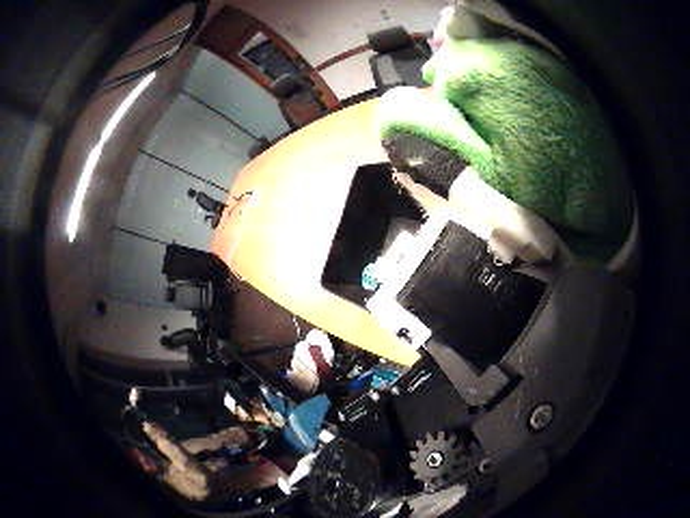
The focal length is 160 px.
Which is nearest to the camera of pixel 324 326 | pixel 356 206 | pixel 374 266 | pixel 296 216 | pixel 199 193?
pixel 356 206

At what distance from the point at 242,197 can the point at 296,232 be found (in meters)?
1.08

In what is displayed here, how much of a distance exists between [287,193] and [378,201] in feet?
2.37

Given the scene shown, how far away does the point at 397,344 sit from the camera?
462 mm

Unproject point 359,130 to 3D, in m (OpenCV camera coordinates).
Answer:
(0.090, -0.700, 0.773)

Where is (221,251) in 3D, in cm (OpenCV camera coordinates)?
(-127.5, -3.1, 144.2)

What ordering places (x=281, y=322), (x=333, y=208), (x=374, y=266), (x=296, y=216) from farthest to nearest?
(x=281, y=322) > (x=296, y=216) > (x=333, y=208) > (x=374, y=266)

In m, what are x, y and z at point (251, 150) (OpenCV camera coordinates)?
(-1.073, -1.220, 1.522)

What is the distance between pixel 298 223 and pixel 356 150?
1.610 feet

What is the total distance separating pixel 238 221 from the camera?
4.363 ft

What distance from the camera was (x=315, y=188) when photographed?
0.83 metres

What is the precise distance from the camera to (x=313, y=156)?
36.44 inches

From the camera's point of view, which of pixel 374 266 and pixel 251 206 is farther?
pixel 251 206

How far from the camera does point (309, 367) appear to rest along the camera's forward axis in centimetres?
102.7

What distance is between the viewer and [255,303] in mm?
2231

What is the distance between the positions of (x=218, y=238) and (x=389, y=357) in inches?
79.30

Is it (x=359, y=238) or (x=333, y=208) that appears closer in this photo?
(x=359, y=238)

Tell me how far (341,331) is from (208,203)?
3.94 metres

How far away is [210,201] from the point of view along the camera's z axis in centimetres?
281.8

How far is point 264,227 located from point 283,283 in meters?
0.46

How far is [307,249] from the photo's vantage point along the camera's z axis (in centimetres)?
75.7

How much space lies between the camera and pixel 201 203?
2.70 metres

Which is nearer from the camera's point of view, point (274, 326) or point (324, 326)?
point (324, 326)
